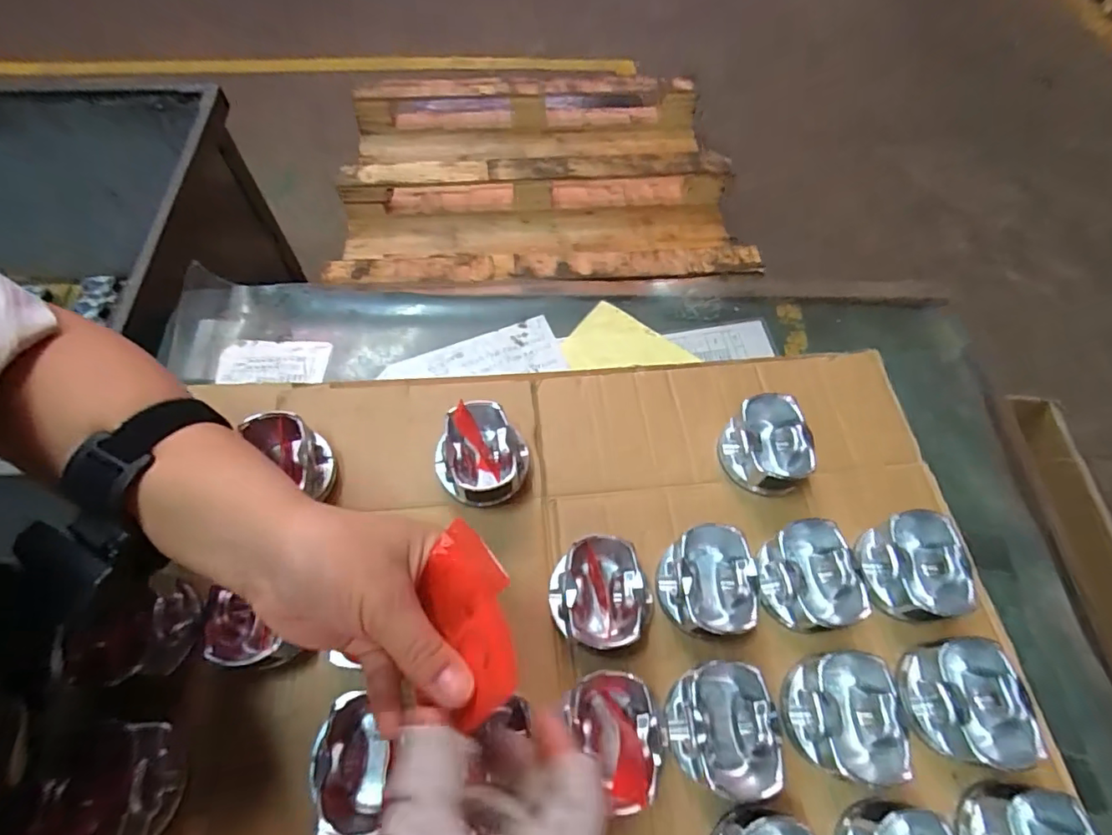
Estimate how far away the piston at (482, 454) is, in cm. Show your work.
Edges: (482, 400), (482, 508)
Real size ~ 8.2 cm
Apparent size = 508 - 400 = 108 px
Focal length ~ 540 px
Distance = focal length * real size / apparent size = 540 * 8.2 / 108 = 41.0 cm
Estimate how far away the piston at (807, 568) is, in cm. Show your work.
Edges: (760, 590), (866, 590)
Real size ~ 7.6 cm
Apparent size = 866 - 760 = 106 px
Distance = focal length * real size / apparent size = 540 * 7.6 / 106 = 38.7 cm
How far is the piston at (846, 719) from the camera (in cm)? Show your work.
Edges: (852, 651), (852, 781)
Real size ~ 8.2 cm
Apparent size = 781 - 651 = 130 px
Distance = focal length * real size / apparent size = 540 * 8.2 / 130 = 34.1 cm
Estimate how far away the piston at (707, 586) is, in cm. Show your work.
Edges: (709, 523), (709, 635)
Real size ~ 7.9 cm
Apparent size = 635 - 523 = 112 px
Distance = focal length * real size / apparent size = 540 * 7.9 / 112 = 38.1 cm
